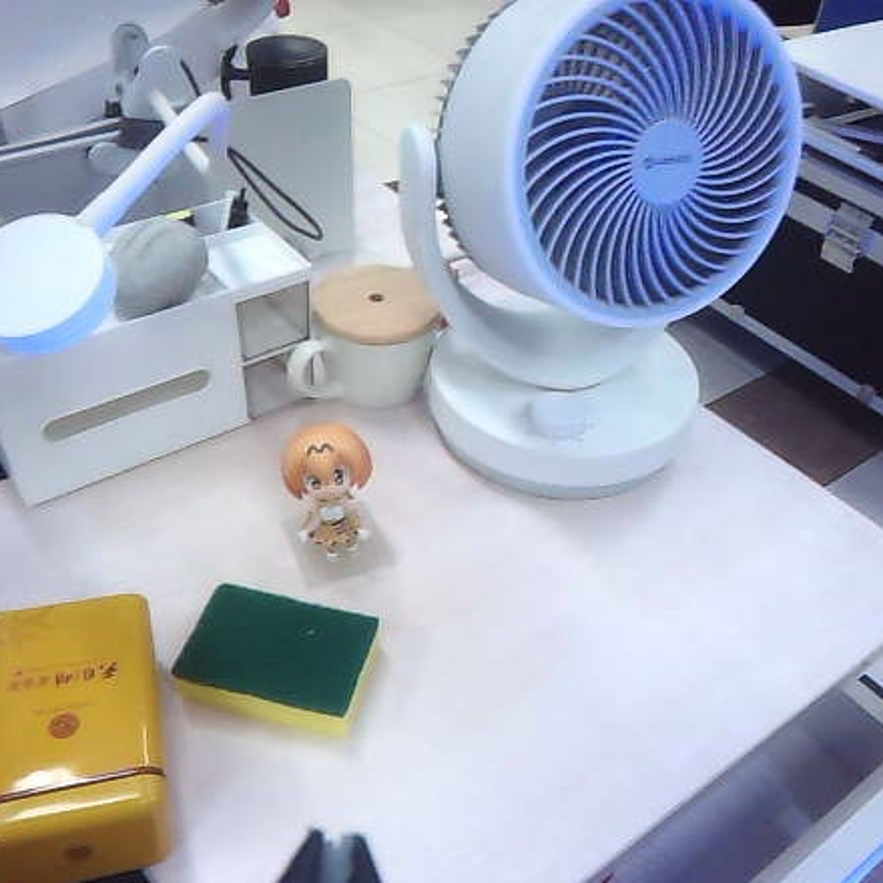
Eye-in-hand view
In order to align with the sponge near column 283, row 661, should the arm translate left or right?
Left, judging by the image.
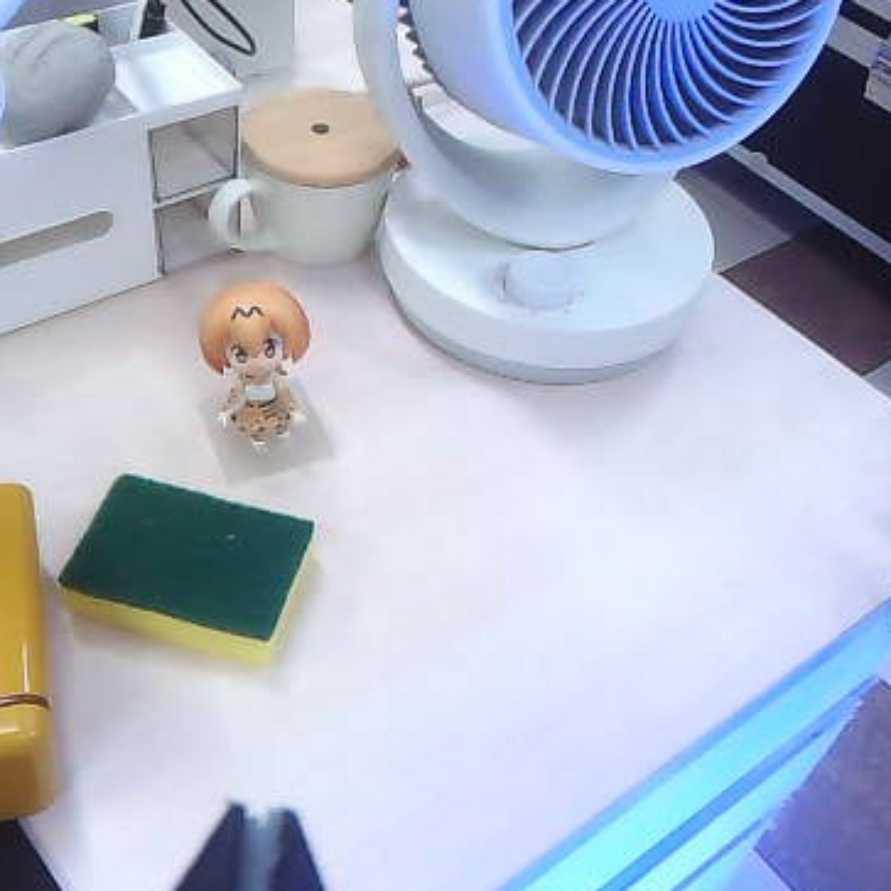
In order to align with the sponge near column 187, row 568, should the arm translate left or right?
Left, judging by the image.
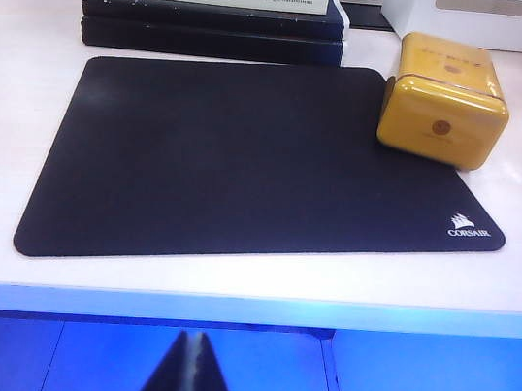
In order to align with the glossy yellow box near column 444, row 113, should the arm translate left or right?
Right, judging by the image.
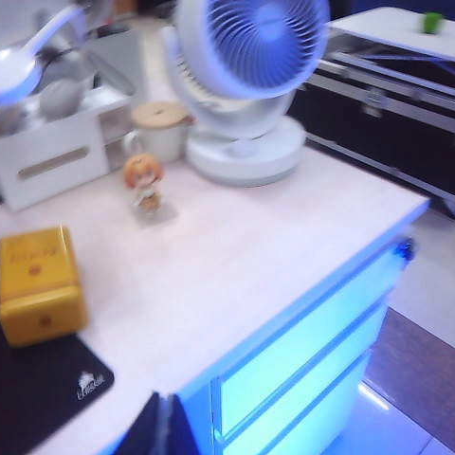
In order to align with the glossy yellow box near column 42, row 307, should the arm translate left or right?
Left, judging by the image.
